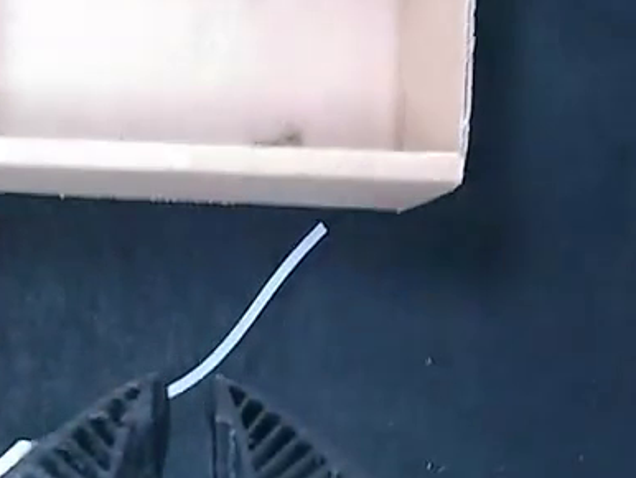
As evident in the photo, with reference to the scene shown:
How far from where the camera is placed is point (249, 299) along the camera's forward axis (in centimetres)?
21.9

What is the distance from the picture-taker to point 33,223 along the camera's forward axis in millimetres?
213

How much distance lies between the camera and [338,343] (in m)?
0.222

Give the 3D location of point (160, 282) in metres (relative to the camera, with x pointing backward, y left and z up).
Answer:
(-0.216, 0.046, -0.013)

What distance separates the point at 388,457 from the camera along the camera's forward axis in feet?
0.730

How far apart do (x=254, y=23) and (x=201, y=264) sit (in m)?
0.073

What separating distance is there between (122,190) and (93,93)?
0.118ft

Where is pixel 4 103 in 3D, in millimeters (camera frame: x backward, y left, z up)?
(-216, 92, 40)

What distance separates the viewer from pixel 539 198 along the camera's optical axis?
23.2 cm

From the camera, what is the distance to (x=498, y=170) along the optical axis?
231 mm

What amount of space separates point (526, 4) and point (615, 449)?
0.135 m

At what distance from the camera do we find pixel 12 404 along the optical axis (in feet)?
0.685

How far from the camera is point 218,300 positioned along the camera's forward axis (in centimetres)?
21.8

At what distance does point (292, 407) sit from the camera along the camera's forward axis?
22.0 centimetres

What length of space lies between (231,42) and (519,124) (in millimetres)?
89

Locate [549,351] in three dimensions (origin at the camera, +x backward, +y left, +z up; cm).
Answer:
(-23.0, -6.8, -3.4)

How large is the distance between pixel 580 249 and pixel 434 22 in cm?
8.0

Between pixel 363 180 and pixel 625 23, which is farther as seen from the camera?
pixel 625 23

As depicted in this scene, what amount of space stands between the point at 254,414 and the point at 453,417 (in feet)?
0.392
